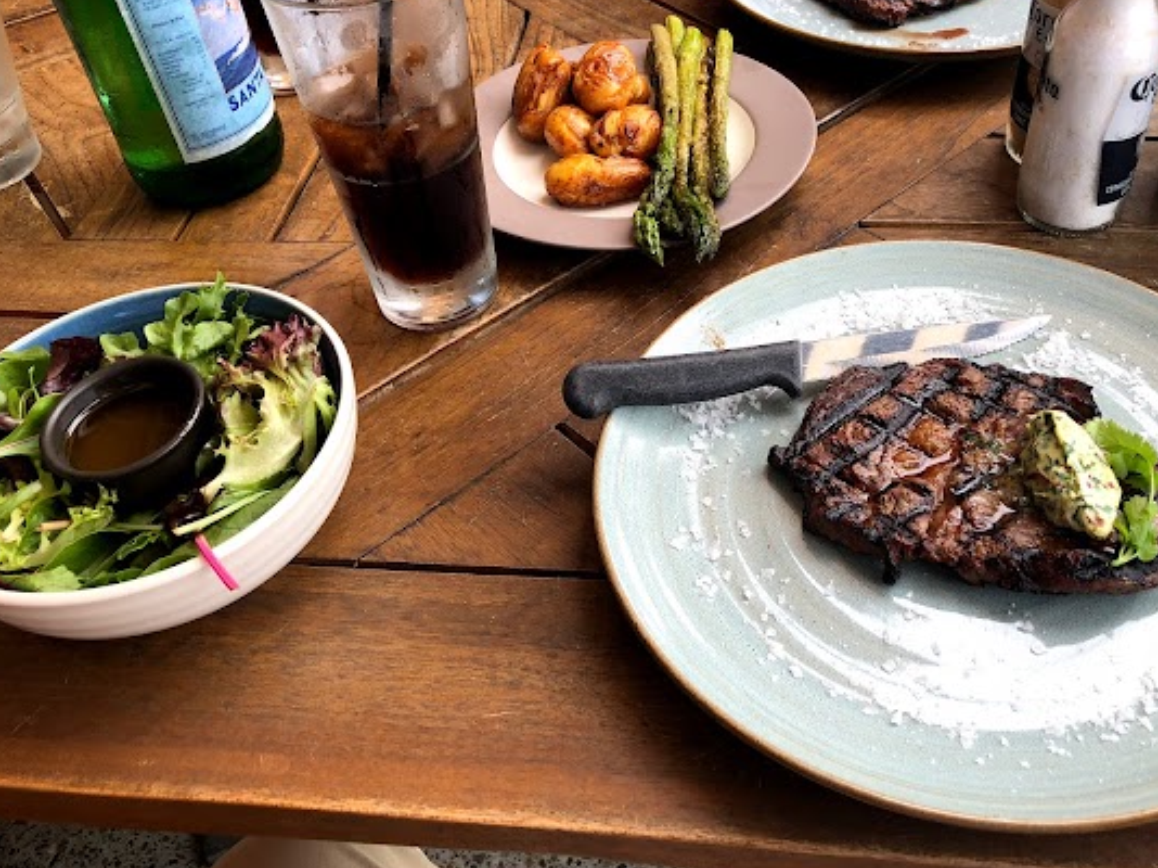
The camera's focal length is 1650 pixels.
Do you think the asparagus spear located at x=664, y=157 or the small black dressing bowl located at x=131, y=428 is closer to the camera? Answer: The nearer to the camera, of the asparagus spear located at x=664, y=157 and the small black dressing bowl located at x=131, y=428, is the small black dressing bowl.
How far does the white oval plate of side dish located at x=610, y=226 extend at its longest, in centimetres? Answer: The overall length of the white oval plate of side dish located at x=610, y=226 works out to 16.7 cm.
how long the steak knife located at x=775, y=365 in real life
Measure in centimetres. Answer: Along its longest axis, the steak knife located at x=775, y=365 measures 20.6 cm.
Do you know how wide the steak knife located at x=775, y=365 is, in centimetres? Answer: The width of the steak knife located at x=775, y=365 is 1.8 cm.
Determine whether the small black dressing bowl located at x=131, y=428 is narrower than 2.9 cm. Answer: No.
